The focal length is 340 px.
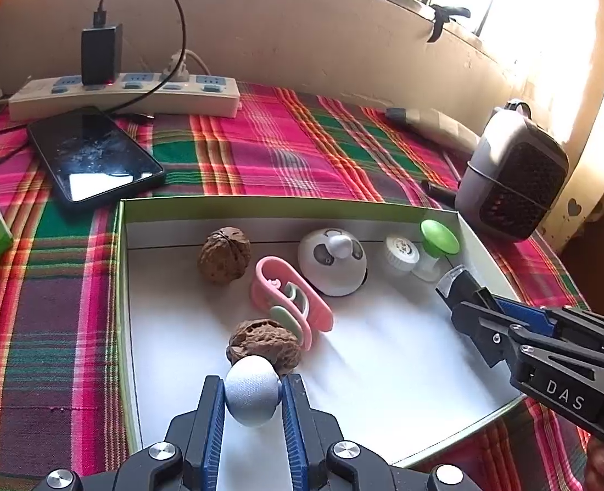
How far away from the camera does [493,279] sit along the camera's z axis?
22.0 cm

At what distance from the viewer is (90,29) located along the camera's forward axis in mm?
238

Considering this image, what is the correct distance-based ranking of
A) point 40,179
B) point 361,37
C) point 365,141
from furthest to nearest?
1. point 361,37
2. point 365,141
3. point 40,179

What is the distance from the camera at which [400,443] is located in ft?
0.451

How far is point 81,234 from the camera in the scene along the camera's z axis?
0.550 feet

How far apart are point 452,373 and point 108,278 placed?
0.202 m

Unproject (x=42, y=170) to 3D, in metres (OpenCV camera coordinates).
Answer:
(-0.192, -0.067, 0.198)

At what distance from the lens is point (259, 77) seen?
18.54 inches

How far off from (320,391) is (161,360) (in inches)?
2.91

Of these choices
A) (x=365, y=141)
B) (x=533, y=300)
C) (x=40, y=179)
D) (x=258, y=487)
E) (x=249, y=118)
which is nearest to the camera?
(x=258, y=487)

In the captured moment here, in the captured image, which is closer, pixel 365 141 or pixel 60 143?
pixel 60 143

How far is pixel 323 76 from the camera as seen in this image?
49.9 centimetres

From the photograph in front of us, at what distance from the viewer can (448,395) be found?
0.167m

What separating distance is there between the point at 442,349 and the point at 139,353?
171mm

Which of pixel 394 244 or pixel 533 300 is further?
pixel 533 300

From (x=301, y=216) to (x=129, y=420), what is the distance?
0.145 meters

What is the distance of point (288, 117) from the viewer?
0.382 meters

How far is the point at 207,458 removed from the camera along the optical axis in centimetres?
6.7

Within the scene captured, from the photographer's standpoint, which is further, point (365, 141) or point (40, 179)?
point (365, 141)

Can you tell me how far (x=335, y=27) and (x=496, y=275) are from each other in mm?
428

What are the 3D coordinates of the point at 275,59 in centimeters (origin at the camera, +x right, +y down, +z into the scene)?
(-3.0, -28.5, 45.9)

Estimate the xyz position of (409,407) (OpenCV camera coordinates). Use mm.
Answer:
(58, 80, 154)

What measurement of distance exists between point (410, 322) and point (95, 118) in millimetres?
306
